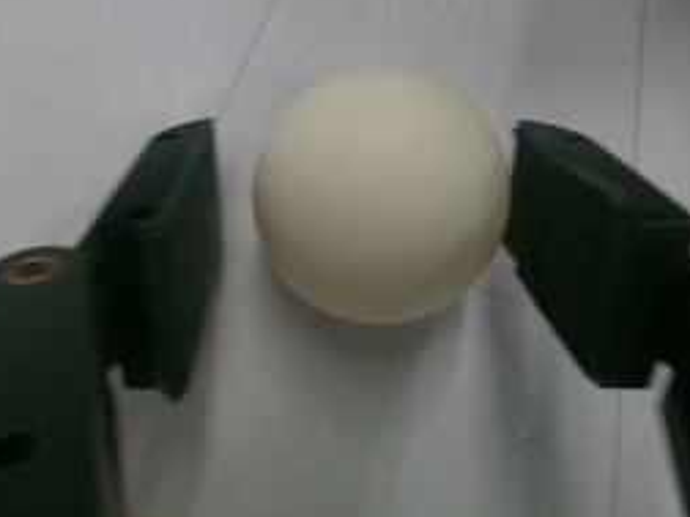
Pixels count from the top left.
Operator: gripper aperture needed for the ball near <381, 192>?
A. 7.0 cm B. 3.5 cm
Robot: B. 3.5 cm
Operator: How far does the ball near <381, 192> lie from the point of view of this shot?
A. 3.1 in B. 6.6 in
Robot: A. 3.1 in
